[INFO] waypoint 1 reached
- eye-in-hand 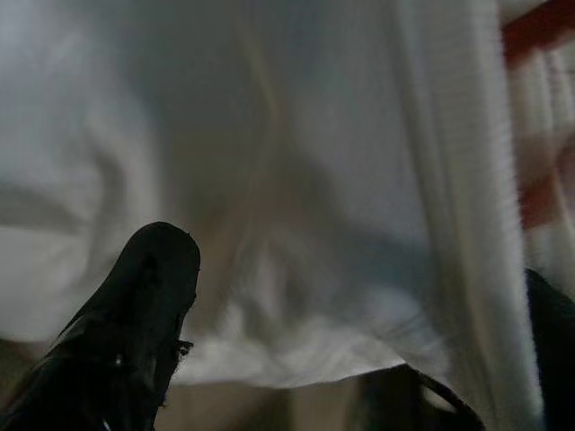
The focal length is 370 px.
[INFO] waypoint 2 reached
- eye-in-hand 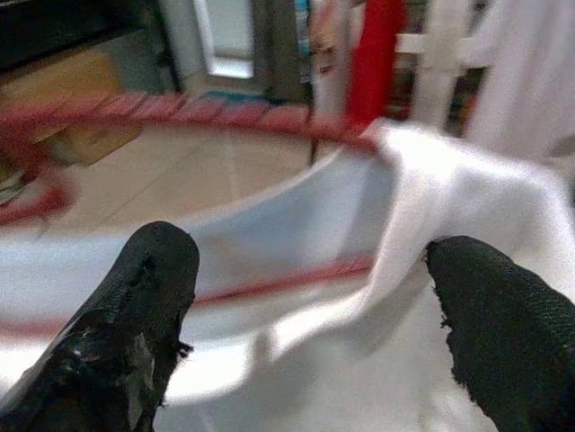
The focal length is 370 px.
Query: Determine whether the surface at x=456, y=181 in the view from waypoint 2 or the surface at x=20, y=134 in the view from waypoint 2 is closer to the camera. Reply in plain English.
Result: The nearer one is the surface at x=456, y=181 in the view from waypoint 2.
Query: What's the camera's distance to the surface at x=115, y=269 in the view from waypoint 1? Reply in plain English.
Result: It's about 0.078 m away.
